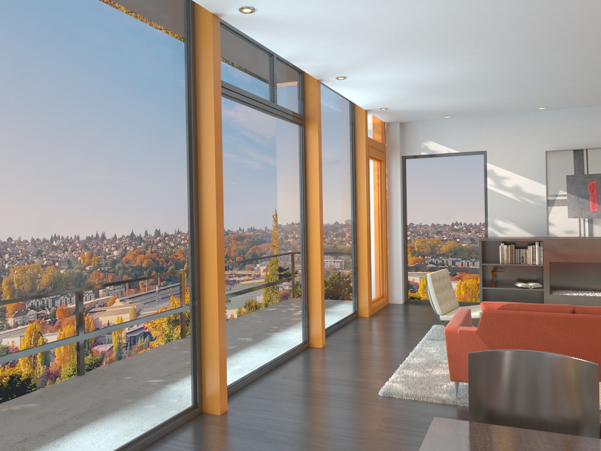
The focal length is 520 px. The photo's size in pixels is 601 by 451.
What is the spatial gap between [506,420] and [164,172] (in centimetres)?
274

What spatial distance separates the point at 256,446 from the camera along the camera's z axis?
352 centimetres

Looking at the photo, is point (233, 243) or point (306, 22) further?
point (233, 243)

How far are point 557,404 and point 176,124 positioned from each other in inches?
121

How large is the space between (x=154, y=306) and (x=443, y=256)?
6305 mm

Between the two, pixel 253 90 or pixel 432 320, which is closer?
pixel 253 90

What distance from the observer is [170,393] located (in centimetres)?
383

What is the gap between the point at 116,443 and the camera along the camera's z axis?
3325 mm

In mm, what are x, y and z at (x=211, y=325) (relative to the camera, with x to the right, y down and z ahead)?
(-701, 820, 4103)

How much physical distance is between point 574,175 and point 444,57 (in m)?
3.83

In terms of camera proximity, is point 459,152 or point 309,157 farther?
point 459,152

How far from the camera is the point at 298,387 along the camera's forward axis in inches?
185

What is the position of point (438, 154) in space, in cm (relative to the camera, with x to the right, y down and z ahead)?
(236, -113, 891)

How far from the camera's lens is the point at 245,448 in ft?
11.4

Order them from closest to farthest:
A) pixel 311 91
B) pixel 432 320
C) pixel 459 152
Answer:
pixel 311 91
pixel 432 320
pixel 459 152

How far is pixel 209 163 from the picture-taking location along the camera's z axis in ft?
13.4

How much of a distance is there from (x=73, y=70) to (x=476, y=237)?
7196 millimetres

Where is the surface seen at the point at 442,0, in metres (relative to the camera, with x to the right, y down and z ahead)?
(1.06, -1.65, 3.90)

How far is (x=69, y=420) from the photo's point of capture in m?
2.99

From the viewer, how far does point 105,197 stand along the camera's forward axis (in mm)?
3265

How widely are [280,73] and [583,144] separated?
515 centimetres

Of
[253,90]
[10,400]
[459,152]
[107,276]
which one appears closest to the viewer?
[10,400]

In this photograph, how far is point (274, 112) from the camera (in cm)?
541
